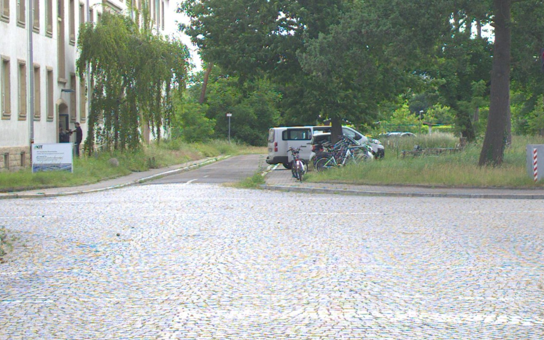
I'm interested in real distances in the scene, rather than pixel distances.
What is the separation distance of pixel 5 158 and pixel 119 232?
29.2 meters

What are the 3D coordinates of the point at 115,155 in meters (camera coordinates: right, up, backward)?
(-6.38, 0.60, -61.65)

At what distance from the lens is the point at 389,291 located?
47.2 feet

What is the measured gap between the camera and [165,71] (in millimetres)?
67322

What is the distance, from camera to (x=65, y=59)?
6351cm

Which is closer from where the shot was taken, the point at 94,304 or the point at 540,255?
the point at 94,304

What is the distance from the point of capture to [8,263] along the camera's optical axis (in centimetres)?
1880

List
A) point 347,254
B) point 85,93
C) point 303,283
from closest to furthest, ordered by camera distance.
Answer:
1. point 303,283
2. point 347,254
3. point 85,93

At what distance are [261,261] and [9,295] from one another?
370 cm

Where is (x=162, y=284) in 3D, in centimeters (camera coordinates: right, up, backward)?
(-110, -114, -1523)

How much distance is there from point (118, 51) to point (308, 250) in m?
48.8

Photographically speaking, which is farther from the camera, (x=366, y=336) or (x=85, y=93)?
(x=85, y=93)

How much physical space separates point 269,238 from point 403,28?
19568mm

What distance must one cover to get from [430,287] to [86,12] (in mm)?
56159

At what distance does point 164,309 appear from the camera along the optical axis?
13250mm

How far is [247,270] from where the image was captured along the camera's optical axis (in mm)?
16639

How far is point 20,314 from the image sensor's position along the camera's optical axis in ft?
43.2

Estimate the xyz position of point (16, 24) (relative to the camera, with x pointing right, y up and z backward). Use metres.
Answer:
(-9.04, 5.13, -53.74)

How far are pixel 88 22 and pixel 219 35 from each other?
1391cm

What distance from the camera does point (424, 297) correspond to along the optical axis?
45.5 ft

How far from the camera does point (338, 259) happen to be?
17.8 meters

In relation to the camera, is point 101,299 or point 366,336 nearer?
point 366,336

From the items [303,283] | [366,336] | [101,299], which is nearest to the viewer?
[366,336]
